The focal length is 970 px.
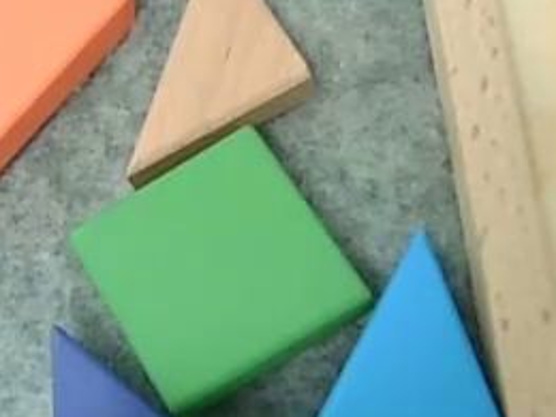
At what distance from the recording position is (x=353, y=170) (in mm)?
168

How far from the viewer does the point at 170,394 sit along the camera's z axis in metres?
0.144

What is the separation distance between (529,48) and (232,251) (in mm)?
57

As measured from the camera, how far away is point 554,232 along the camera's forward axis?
0.154m

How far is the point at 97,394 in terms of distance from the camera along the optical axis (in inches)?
5.51

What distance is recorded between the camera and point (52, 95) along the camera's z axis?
16.5 centimetres

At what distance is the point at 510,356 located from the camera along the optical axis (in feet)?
0.476

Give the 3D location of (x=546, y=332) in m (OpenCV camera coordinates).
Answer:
(0.038, 0.018, 0.145)

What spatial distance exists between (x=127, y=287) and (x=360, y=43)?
0.199 feet

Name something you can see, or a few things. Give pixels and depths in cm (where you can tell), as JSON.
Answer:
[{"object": "orange parallelogram", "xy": [33, 22]}, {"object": "green square", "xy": [221, 266], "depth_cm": 14.9}, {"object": "light blue triangle", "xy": [398, 379], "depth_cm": 13.9}, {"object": "wooden triangle", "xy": [221, 63], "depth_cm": 16.5}]

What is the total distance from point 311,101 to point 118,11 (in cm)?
3.6

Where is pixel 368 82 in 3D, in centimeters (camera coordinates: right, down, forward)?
(1.5, -2.1, 17.3)

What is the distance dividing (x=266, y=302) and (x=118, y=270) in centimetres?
2.3

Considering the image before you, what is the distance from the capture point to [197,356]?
145 mm

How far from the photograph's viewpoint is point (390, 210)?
16.5 cm
